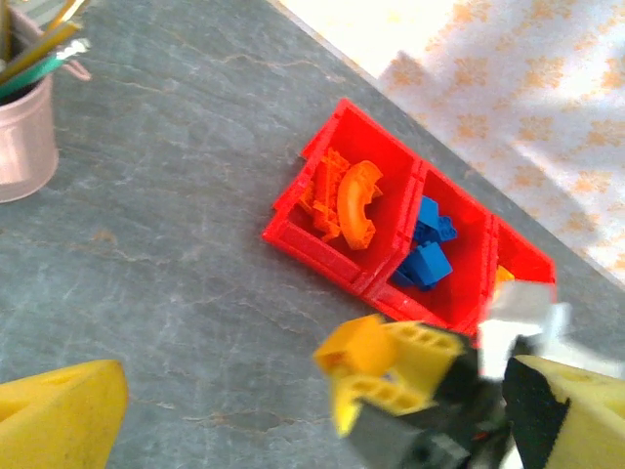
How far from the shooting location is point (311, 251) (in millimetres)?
379

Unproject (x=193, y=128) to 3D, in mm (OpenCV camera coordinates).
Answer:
(-122, -115, 412)

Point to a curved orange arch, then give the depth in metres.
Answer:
[355, 201], 0.404 metres

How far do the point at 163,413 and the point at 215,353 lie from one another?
6.1cm

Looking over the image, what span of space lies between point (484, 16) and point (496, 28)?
0.95 inches

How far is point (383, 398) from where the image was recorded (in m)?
0.212

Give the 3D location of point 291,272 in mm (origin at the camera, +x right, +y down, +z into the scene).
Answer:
(-17, 38, 402)

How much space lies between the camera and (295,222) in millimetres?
423

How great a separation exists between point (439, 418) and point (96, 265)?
0.915ft

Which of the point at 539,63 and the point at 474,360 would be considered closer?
the point at 474,360

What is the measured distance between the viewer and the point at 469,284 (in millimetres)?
435

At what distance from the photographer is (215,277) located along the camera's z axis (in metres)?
0.360

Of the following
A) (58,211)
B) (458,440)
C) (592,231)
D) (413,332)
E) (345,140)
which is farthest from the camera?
(592,231)

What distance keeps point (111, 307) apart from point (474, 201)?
414 mm

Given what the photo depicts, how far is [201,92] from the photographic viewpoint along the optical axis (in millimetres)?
436

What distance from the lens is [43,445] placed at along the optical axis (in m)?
0.068

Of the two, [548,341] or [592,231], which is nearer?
[548,341]

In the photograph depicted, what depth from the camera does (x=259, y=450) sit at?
321 millimetres
